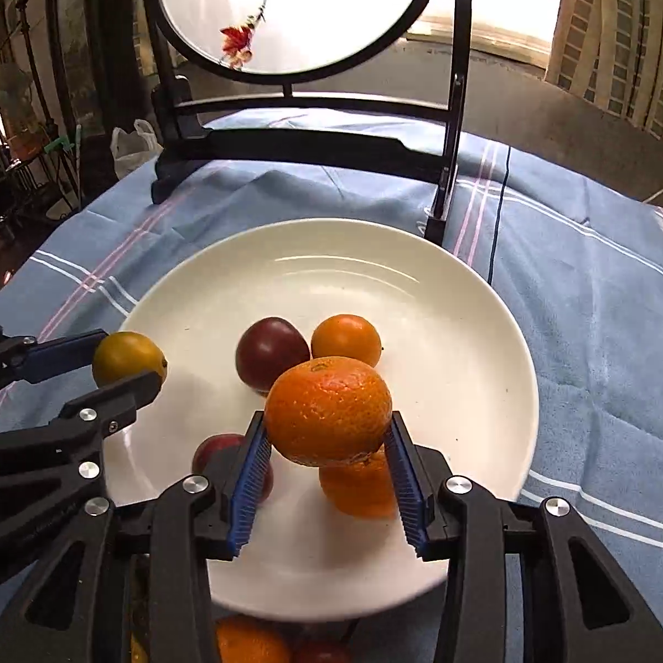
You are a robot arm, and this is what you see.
The span of the mandarin located at (327, 408) from edge to edge is 4.0 cm.
In camera coordinates, the mandarin located at (327, 408) has a depth of 9.7 cm.
In this image, the depth of the white plate located at (457, 371) is roughly 19.6 cm.
